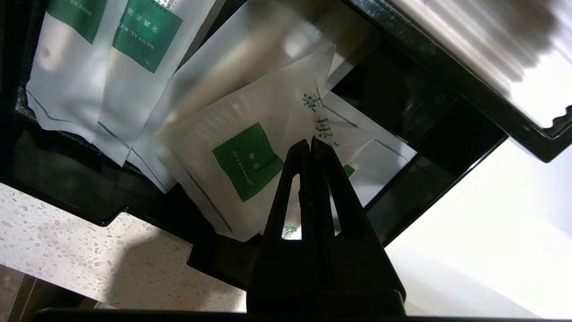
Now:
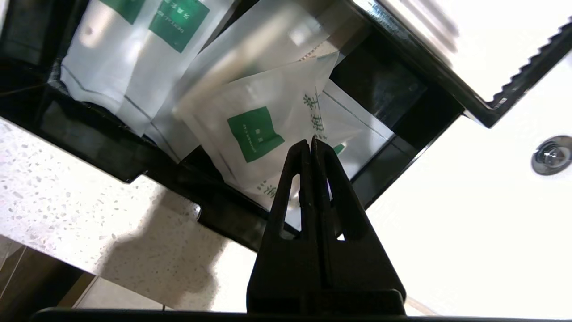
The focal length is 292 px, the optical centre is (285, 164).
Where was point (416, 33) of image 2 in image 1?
[446, 44]
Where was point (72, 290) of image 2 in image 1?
hidden
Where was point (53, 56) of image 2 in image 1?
[16, 80]
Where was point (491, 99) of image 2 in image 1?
[550, 125]
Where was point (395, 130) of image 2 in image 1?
[418, 148]
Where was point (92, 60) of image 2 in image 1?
[55, 84]
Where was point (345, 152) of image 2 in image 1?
[356, 175]
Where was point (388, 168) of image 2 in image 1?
[408, 198]
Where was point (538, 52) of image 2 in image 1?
out of view
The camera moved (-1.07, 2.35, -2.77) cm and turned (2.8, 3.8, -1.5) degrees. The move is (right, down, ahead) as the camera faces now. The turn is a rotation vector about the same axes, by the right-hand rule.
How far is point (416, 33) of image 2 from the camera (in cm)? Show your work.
In image 1: (446, 44)
Lens distortion: small
With the camera's turn undone = (446, 44) rotated by (-2.8, -3.8, 1.5) degrees = (422, 68)
Disparity in y = 68 - 33 = 35 px
Pixels from centre = 68 - 164 = -96 px
Depth = (focal length * move down - pixels from centre * move ahead) / disparity = (292 * 2.35 - (-96) * (-2.77)) / 35 = (686.2 - 265.92) / 35 = 420.28 / 35 = 12.0 cm
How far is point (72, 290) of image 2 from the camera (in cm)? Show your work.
In image 1: hidden, so can't triangulate
Depth by eye: about 114.2 cm
